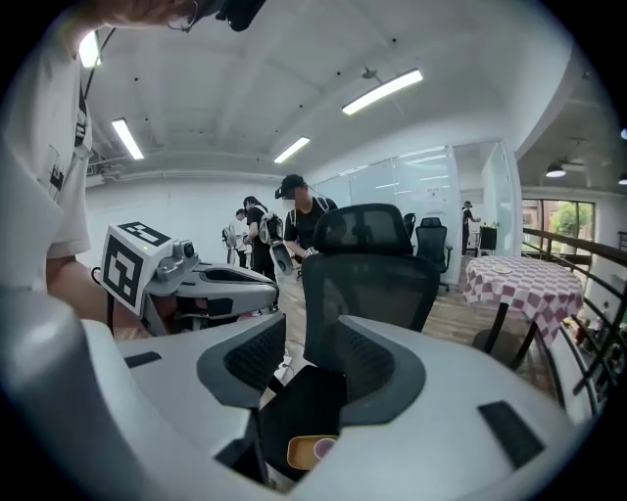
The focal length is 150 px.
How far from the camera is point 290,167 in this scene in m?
4.62

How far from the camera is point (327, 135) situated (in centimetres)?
328.6

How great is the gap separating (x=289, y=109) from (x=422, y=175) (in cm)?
290.1

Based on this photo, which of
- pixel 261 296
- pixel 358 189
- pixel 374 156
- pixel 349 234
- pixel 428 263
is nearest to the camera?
pixel 261 296

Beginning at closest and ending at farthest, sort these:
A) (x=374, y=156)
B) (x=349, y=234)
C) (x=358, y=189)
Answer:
(x=349, y=234) → (x=374, y=156) → (x=358, y=189)

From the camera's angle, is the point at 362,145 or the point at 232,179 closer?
the point at 362,145

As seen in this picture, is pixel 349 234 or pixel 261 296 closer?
pixel 261 296

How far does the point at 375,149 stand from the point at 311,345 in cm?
342.8

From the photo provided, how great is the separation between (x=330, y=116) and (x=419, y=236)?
2.99 m

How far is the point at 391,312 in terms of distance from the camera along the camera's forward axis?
44.8cm

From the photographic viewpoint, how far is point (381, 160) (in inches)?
102.05

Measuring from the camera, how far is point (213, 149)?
320.7cm

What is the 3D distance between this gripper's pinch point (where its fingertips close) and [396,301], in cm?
45.9

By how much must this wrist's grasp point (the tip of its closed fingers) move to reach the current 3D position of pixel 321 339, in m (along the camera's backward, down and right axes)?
(-0.489, 0.360, 0.047)

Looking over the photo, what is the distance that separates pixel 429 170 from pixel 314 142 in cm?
294.9

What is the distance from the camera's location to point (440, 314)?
138.4cm

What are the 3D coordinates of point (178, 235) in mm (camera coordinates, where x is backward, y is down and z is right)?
(-3052, -272, -3432)

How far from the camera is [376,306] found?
0.48m

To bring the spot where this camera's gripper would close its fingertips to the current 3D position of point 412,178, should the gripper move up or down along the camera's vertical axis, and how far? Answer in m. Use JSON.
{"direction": "up", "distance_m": 1.261}

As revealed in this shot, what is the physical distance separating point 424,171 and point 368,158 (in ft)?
3.89

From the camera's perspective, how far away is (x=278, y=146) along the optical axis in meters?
3.64

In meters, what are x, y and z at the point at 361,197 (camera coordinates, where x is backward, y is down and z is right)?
(-3.100, -1.075, 1.060)

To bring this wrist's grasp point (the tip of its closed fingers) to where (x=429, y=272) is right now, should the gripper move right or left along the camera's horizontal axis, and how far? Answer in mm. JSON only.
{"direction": "right", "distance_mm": 368}

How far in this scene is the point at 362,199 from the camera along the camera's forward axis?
3.08 metres

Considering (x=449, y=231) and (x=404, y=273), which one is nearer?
(x=404, y=273)

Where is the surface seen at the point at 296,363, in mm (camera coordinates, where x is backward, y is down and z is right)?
(-1108, 1038, -144)

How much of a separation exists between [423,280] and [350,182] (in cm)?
330.1
